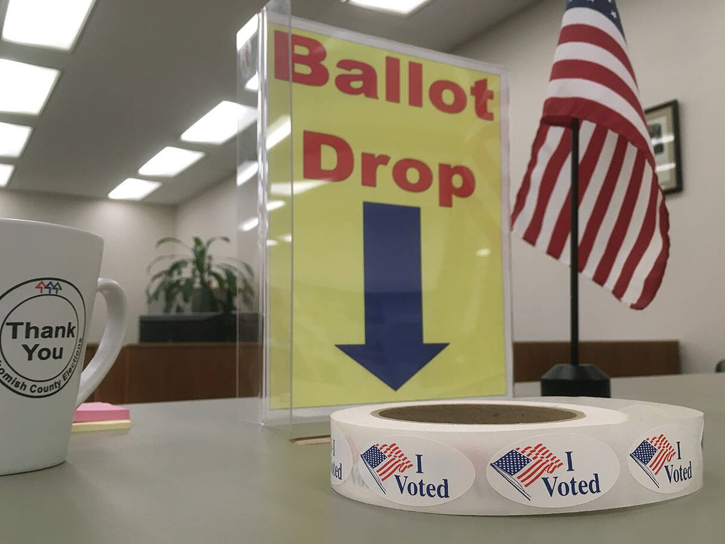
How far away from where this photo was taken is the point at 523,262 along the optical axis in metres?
3.85

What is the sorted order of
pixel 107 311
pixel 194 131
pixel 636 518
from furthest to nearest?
1. pixel 194 131
2. pixel 107 311
3. pixel 636 518

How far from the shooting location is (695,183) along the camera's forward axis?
9.46 feet

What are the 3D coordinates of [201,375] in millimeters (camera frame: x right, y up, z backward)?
(-770, -495, -3132)

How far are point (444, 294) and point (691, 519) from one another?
0.40 meters

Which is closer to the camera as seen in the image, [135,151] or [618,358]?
[618,358]

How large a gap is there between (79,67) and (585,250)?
14.2 feet

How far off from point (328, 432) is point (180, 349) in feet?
9.17

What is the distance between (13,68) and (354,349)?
483 centimetres

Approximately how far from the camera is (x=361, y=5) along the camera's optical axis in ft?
12.1

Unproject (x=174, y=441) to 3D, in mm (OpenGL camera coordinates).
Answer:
(-124, -112, -434)

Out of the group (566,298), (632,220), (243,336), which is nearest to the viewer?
(243,336)

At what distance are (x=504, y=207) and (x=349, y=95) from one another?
198 mm

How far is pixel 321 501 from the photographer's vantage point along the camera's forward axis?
27 cm

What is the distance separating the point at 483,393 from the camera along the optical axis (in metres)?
0.64

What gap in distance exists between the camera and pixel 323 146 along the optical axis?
0.57 metres

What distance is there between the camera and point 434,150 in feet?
2.09

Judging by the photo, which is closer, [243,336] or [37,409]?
[37,409]

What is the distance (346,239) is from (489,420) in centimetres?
28

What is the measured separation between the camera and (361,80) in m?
0.61

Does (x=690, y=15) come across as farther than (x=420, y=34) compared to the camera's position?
No

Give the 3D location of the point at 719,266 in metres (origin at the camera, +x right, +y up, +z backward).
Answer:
(1.51, 0.02, -2.79)

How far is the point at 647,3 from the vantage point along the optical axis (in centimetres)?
315
